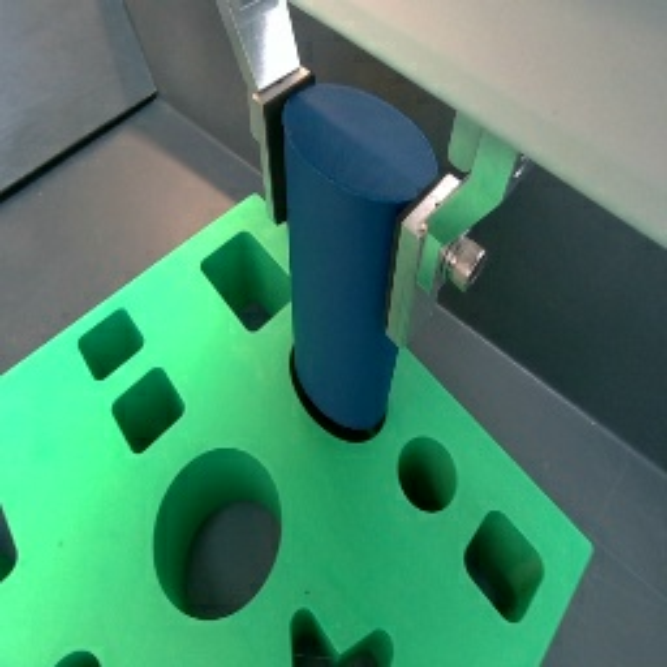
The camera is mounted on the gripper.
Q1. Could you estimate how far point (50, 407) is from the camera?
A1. 0.191 metres

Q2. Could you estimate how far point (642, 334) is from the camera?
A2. 0.219 metres

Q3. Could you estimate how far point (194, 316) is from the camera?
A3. 0.218 metres

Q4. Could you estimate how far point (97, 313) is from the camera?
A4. 0.216 metres

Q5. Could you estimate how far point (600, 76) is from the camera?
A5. 0.060 metres

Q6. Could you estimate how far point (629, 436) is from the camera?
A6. 0.240 metres

